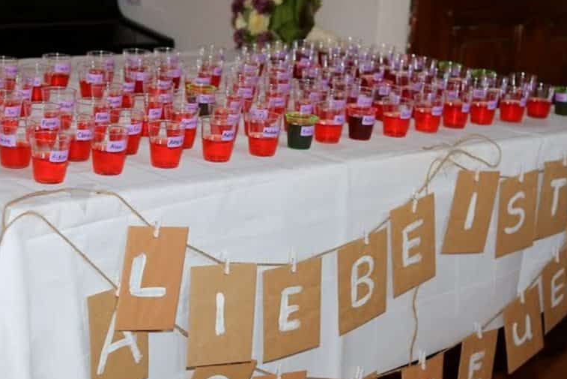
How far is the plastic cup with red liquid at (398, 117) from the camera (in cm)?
203.5
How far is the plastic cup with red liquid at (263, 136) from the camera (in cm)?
179.8
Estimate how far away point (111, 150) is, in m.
1.587
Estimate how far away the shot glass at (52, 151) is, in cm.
152.2
